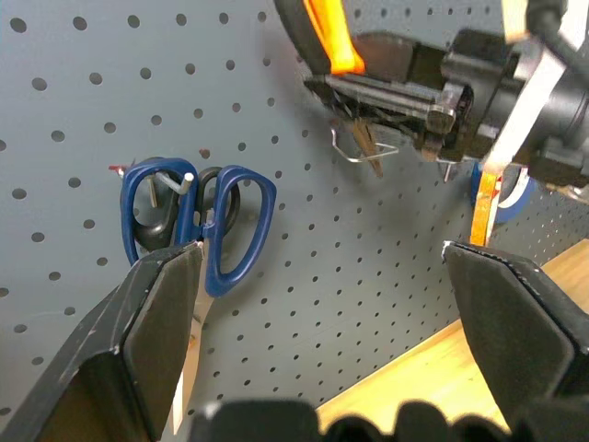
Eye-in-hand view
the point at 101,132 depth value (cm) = 18.8
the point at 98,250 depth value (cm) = 20.9
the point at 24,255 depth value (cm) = 19.1
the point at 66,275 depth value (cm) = 20.5
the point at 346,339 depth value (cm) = 35.5
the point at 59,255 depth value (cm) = 19.9
